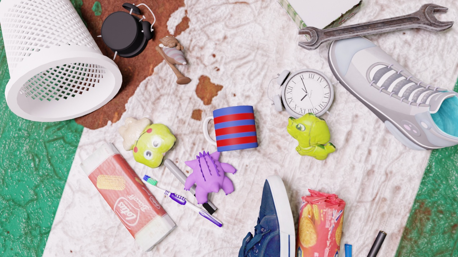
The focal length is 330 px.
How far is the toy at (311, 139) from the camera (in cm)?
58.1
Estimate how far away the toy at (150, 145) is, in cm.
65.1
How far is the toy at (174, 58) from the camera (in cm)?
64.7
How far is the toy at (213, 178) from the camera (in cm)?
61.6
